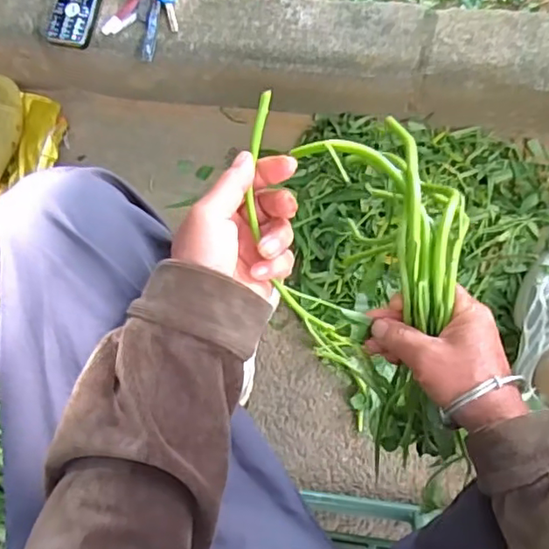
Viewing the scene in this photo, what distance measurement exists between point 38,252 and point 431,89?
1.981 feet

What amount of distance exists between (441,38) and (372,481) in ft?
1.886

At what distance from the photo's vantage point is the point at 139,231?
0.396 m

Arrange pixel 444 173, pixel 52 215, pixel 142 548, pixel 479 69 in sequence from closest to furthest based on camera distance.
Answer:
pixel 142 548, pixel 52 215, pixel 479 69, pixel 444 173

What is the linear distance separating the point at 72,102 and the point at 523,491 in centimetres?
86.3

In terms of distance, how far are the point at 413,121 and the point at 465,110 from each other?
0.240 ft

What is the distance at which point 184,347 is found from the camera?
33.7 centimetres

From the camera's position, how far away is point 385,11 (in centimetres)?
77.3

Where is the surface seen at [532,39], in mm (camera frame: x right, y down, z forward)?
(317, -287, 755)

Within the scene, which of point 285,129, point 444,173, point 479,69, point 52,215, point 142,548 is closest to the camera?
point 142,548

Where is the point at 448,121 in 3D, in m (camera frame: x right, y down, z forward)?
(0.245, -0.215, 0.855)

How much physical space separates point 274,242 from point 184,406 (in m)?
0.117

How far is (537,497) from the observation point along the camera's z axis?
0.335 m

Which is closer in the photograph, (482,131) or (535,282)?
(535,282)

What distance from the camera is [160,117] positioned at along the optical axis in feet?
3.050

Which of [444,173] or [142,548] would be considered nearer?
[142,548]

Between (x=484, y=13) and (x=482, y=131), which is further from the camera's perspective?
(x=482, y=131)

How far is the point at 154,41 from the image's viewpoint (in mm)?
796

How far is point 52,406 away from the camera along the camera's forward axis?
361mm

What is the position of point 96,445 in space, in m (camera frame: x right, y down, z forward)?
(-0.099, 0.095, 0.315)

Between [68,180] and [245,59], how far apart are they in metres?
0.484

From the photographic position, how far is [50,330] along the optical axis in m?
0.356

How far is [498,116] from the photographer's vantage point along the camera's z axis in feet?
2.741
